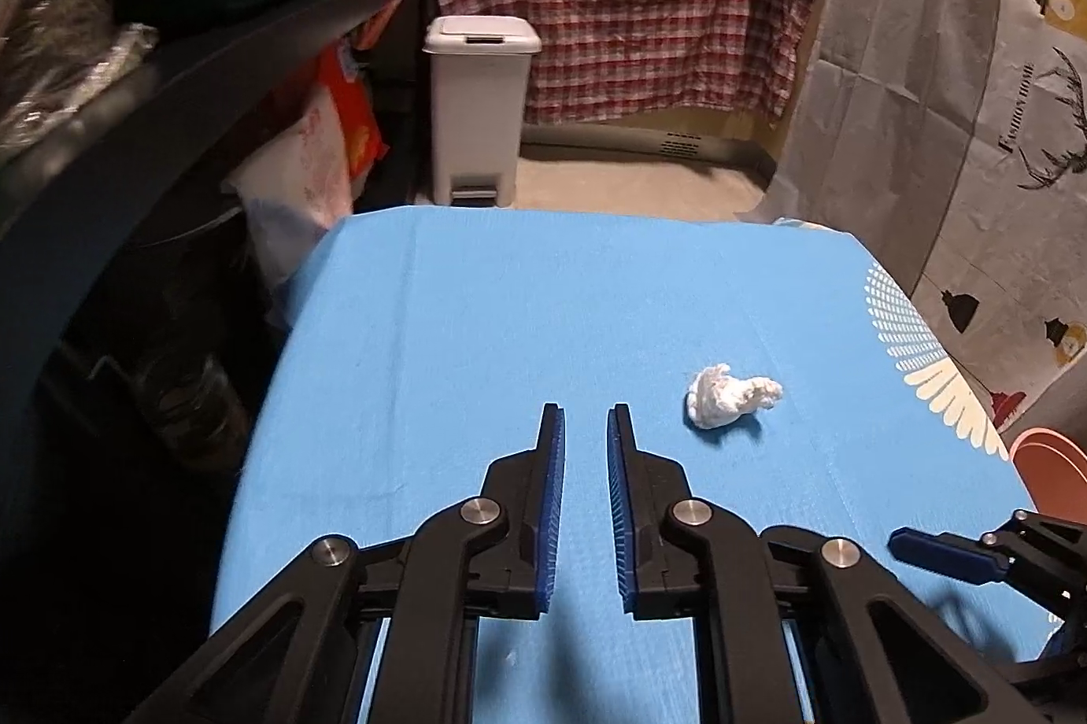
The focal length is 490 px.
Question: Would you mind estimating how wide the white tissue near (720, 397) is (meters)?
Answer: Close to 0.027 m.

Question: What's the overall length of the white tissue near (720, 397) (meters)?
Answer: 0.042 m end to end.

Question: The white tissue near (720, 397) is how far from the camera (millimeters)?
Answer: The white tissue near (720, 397) sits about 220 mm away.

